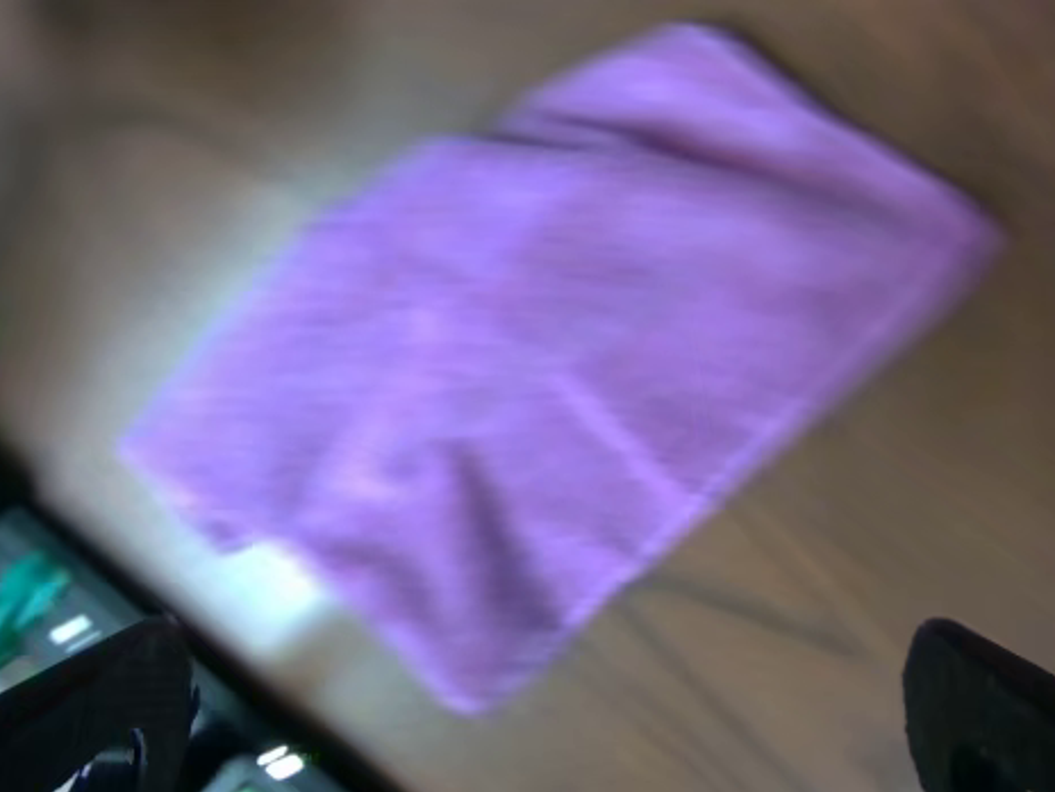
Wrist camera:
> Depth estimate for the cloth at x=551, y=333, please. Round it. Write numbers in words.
Thirty centimetres
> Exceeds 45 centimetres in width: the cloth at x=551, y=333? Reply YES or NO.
NO
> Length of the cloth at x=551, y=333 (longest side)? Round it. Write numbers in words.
Twenty-nine centimetres
